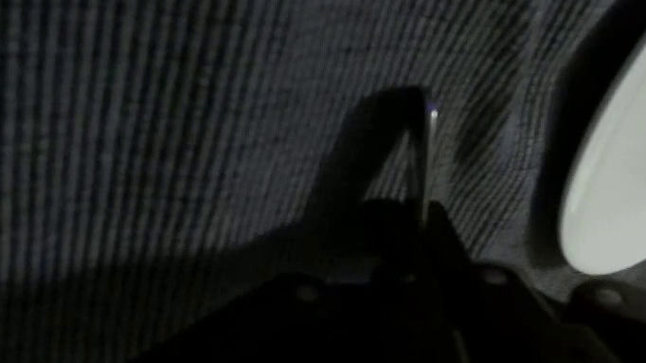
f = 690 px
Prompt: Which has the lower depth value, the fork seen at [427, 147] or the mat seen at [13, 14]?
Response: It's the mat.

